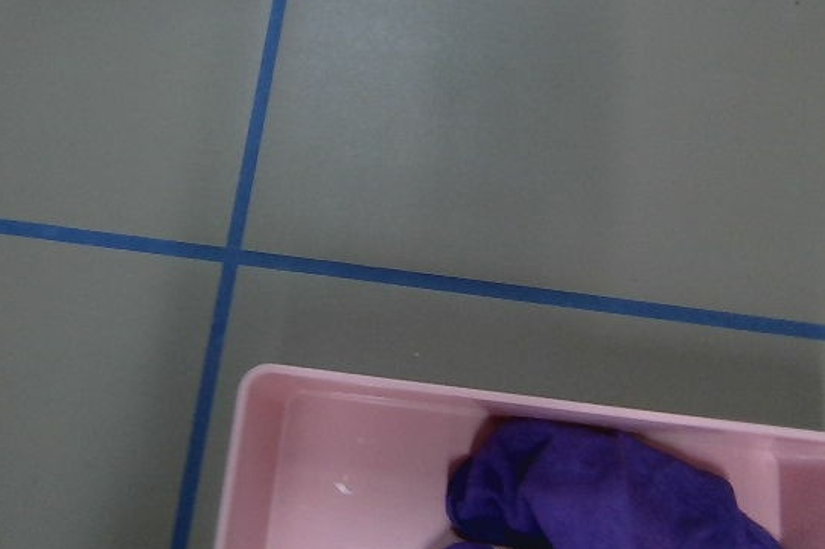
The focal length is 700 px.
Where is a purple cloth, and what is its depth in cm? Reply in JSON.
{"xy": [637, 520], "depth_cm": 36.2}
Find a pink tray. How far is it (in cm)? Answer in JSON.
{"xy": [343, 456], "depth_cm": 42.6}
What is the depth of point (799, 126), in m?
0.483
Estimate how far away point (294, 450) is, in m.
0.427
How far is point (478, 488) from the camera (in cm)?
40.5
